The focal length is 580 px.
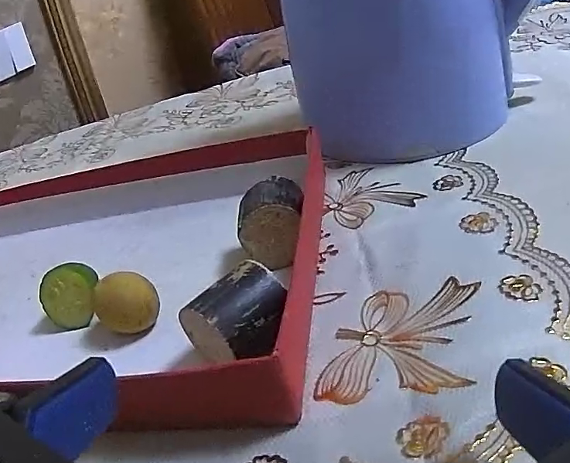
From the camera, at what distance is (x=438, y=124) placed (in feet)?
1.140

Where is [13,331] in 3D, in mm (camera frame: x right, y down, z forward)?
(-149, 55, 287)

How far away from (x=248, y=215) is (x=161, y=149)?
0.241m

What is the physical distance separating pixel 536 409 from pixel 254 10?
1260mm

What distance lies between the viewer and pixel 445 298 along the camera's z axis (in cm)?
23.0

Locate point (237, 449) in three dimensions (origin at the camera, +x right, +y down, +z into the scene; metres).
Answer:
(-0.017, 0.076, 0.191)

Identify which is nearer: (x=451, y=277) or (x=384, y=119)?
(x=451, y=277)

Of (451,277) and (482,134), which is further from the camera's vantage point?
(482,134)

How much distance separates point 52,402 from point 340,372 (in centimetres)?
13.3

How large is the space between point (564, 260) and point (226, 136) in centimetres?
30.8

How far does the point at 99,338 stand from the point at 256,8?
1.127 metres

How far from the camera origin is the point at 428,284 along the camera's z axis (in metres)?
0.242

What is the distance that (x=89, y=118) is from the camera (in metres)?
1.096

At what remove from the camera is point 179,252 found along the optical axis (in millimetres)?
314

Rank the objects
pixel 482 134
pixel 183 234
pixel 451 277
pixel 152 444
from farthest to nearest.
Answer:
1. pixel 482 134
2. pixel 183 234
3. pixel 451 277
4. pixel 152 444

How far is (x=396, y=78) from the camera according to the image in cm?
33.7

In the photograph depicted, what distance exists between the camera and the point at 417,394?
0.627 ft

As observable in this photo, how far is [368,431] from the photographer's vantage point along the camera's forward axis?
0.184 metres

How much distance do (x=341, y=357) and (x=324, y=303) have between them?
3.7cm

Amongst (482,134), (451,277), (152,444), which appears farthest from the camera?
(482,134)

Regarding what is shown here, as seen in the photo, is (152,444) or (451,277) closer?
(152,444)

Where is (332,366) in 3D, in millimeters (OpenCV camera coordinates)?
(18, 52, 216)

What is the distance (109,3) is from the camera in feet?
3.674
